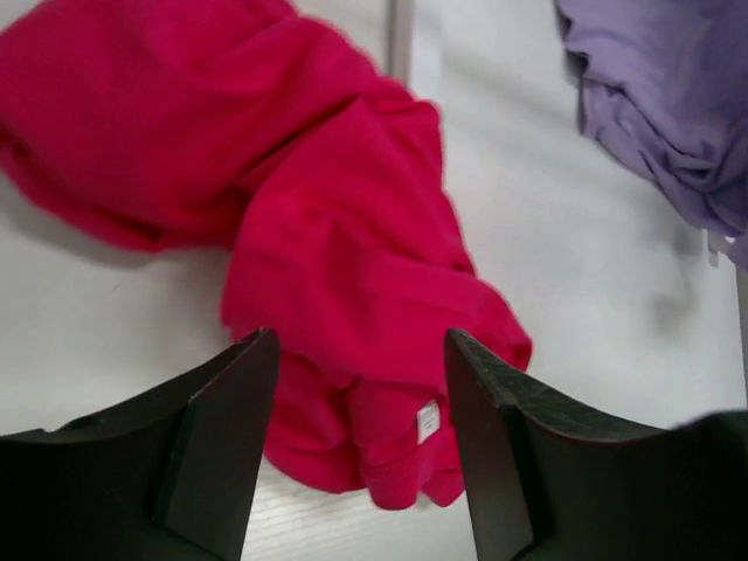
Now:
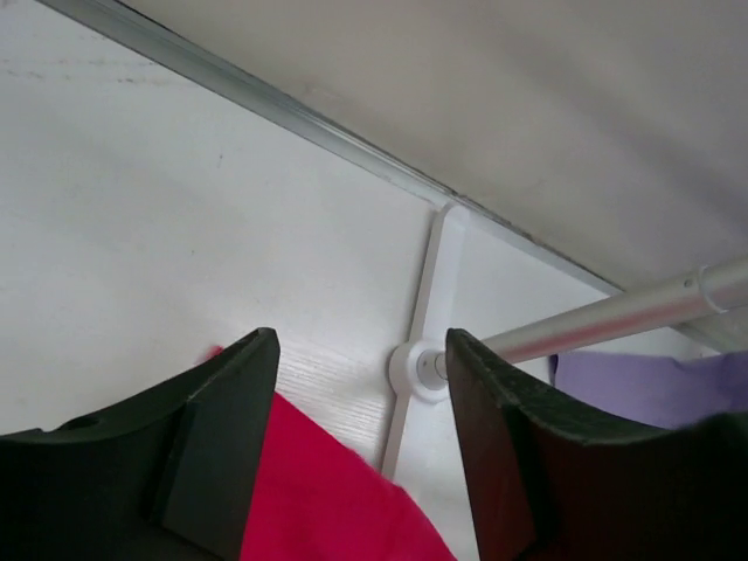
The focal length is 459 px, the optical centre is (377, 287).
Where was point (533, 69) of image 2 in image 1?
out of view
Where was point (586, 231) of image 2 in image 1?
out of view
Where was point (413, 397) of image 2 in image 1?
out of view
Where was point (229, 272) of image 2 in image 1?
out of view
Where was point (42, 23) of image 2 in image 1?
out of view
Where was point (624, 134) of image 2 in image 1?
out of view
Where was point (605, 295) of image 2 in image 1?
out of view
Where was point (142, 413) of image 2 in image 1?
on the gripper
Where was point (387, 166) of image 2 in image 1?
out of view
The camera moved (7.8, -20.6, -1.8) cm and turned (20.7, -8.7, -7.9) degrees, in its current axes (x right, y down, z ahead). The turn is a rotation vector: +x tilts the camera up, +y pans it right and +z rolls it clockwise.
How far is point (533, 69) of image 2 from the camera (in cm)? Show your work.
Match in image 1: out of view, so can't triangulate
Estimated depth ≈ 39.4 cm
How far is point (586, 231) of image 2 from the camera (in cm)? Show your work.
Match in image 1: out of view, so can't triangulate
Estimated depth ≈ 56.4 cm
